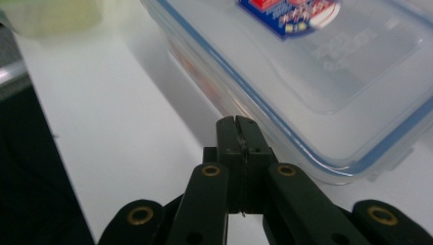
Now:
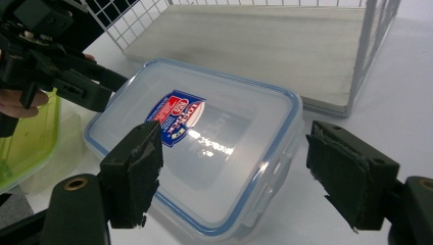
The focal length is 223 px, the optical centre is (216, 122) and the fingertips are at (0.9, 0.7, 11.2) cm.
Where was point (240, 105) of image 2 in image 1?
[392, 29]
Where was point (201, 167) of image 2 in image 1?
[326, 82]
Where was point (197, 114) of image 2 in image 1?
[328, 16]
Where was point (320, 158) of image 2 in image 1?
out of view
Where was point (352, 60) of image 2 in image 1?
out of view
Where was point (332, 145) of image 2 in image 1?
out of view
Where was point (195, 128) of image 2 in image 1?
[323, 31]
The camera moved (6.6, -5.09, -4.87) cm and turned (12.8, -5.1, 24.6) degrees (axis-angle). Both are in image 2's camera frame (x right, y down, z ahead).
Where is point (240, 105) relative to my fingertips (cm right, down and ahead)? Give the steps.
In image 1: (392, 29)
Lens distortion: small
With the camera's turn undone = (392, 29) rotated by (-12.8, 5.1, -24.6) degrees = (362, 13)
Shift in x = 362 − 240 = 122 px
Pixels from centre = 362 − 216 = 146 px
Depth = (focal length × move right − pixels from centre × move ahead) / shift = (223 × 6.6 − 146 × (-4.87)) / 122 = (1471.8 − (-711.02)) / 122 = 2182.82 / 122 = 17.9 cm
Right of the camera = (x − centre x) × depth / focal length = (240 − 216) × 17.9 / 223 = 1.9 cm
Down from the camera = (y − centre y) × depth / focal length = (105 − 122) × 17.9 / 223 = -1.4 cm
Offset = (right, down, depth) − fingertips = (1.9, -1.4, 17.9) − (0.9, 0.7, 11.2) = (1.0, -2.1, 6.7) cm
If I closed now, would that point be between the fingertips? no
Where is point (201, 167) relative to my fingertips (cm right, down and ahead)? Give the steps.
In image 1: (326, 82)
Lens distortion: small
With the camera's turn undone = (326, 82) rotated by (-12.8, 5.1, -24.6) degrees = (330, 84)
Shift in x = 330 − 201 = 129 px
Pixels from centre = 330 − 216 = 114 px
Depth = (focal length × move right − pixels from centre × move ahead) / shift = (223 × 6.6 − 114 × (-4.87)) / 129 = (1471.8 − (-555.18)) / 129 = 2026.98 / 129 = 15.7 cm
Right of the camera = (x − centre x) × depth / focal length = (201 − 216) × 15.7 / 223 = -1.1 cm
Down from the camera = (y − centre y) × depth / focal length = (167 − 122) × 15.7 / 223 = 3.2 cm
Offset = (right, down, depth) − fingertips = (-1.1, 3.2, 15.7) − (0.9, 0.7, 11.2) = (-2.0, 2.5, 4.5) cm
If I closed now, would that point be between the fingertips? no
